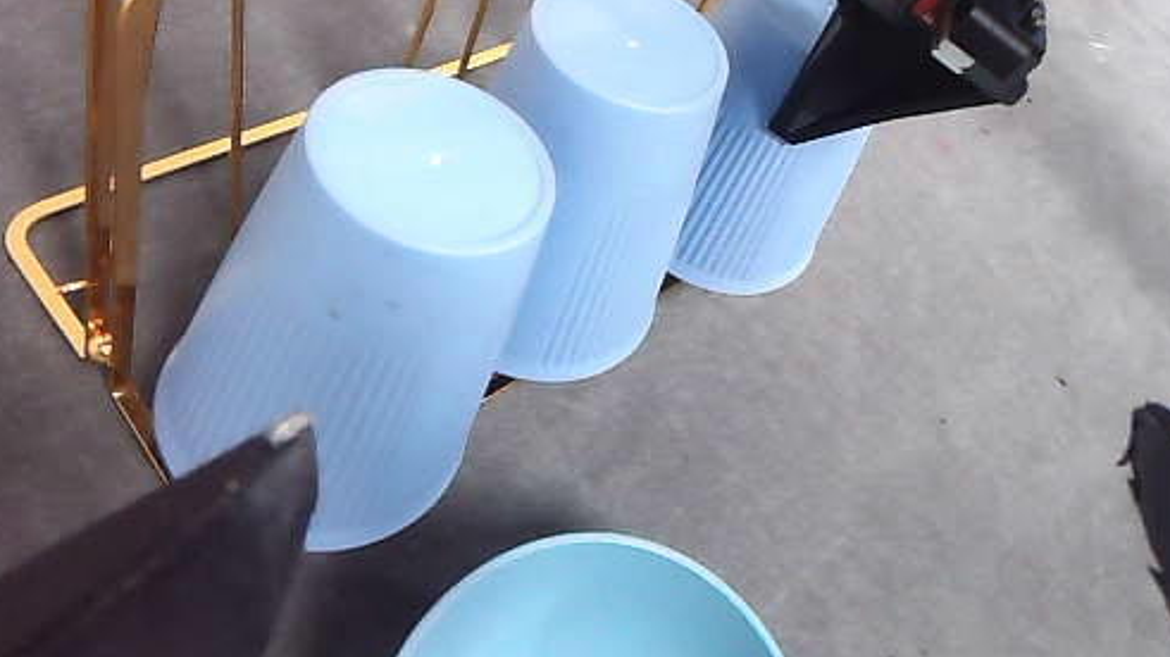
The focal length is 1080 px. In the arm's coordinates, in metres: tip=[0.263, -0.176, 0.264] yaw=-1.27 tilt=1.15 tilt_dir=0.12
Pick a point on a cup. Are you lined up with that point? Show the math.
Cup: pixel (361, 301)
Where the gripper would land if it went straight down: below the image
Error right in the image ≈ -0.045 m
Error up in the image ≈ 0.071 m
Image right, in the arm's axes = (cos(yaw), sin(yaw)) = (cos(-1.27), sin(-1.27)) = (0.296, -0.955)
Image up, in the arm's axes = (-sin(yaw), cos(yaw)) = (0.955, 0.296)
Move = error right × image right + error up × image up = -0.045 × (0.296, -0.955) + 0.071 × (0.955, 0.296) = (0.054, 0.064) m
Goal = tip + move = (0.263, -0.176) + (0.054, 0.064) = (0.317, -0.112) m
Length of the move = √(0.054² + 0.064²) = 0.084 m
Lined up (within 0.02 m)? 0.084 ≥ 0.02, so no
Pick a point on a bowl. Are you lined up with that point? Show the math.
Bowl: pixel (589, 641)
Where the gripper would land if it went straight down: below the image
Error right in the image ≈ 0.041 m
Error up in the image ≈ 0.057 m
Image right, in the arm's axes = (cos(yaw), sin(yaw)) = (cos(-1.27), sin(-1.27)) = (0.296, -0.955)
Image up, in the arm's axes = (-sin(yaw), cos(yaw)) = (0.955, 0.296)
Move = error right × image right + error up × image up = 0.041 × (0.296, -0.955) + 0.057 × (0.955, 0.296) = (0.067, -0.022) m
Goal = tip + move = (0.263, -0.176) + (0.067, -0.022) = (0.330, -0.198) m
Length of the move = √(0.067² + (-0.022)²) = 0.071 m
Lined up (within 0.02 m)? 0.071 ≥ 0.02, so no
